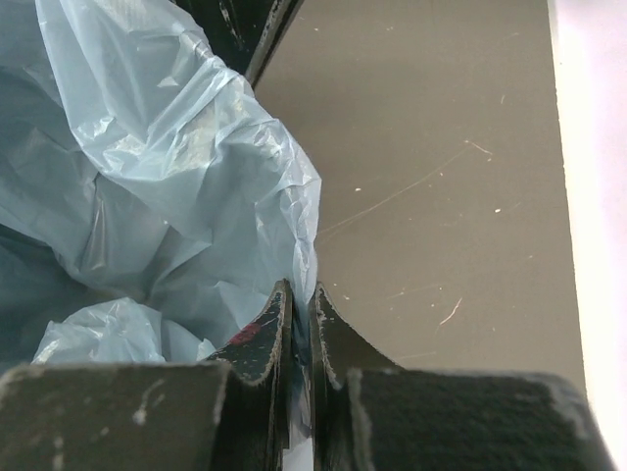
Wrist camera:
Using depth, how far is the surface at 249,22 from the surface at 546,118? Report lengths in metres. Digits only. 0.455
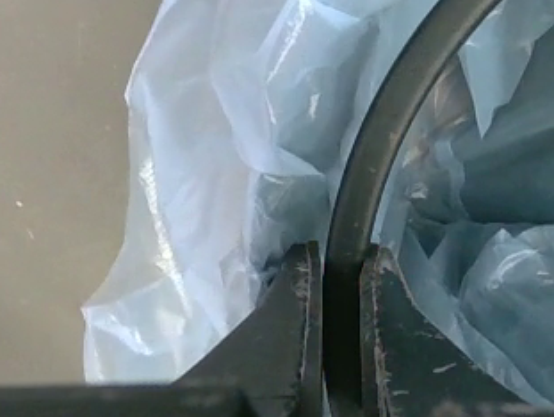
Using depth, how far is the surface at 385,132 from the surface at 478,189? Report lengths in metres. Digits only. 0.217
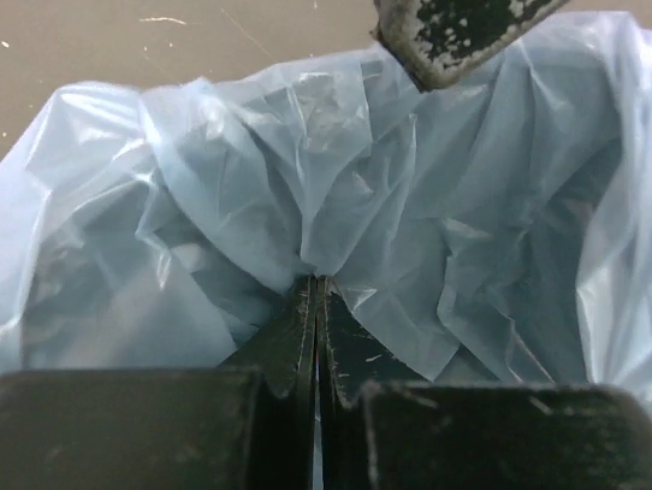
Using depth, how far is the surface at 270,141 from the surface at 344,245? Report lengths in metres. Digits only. 0.044
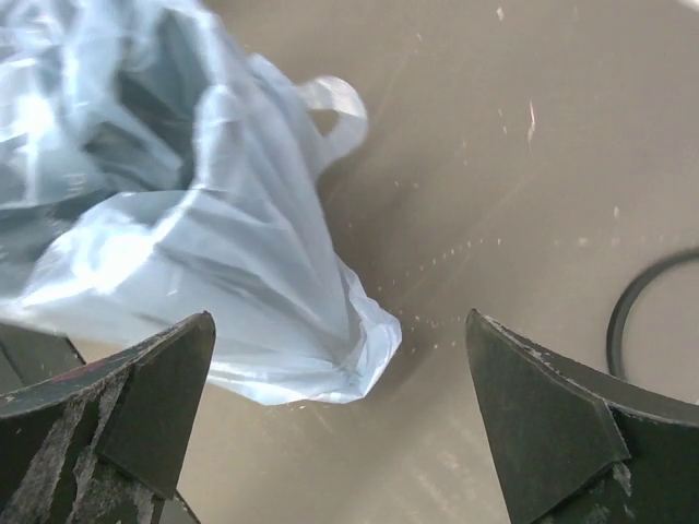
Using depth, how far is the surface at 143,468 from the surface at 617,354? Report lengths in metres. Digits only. 0.382
